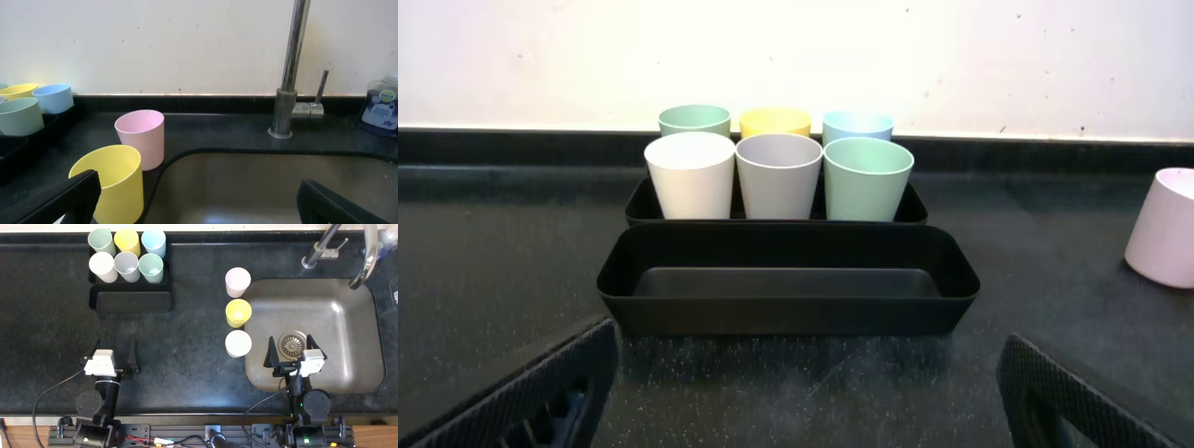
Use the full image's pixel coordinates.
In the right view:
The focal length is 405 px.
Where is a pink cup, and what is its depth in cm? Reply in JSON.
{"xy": [1163, 226], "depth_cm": 32.5}
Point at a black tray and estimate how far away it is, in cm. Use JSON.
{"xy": [786, 280], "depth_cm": 33.6}
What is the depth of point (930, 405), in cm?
24.7
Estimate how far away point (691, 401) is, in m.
0.247
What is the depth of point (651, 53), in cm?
43.6
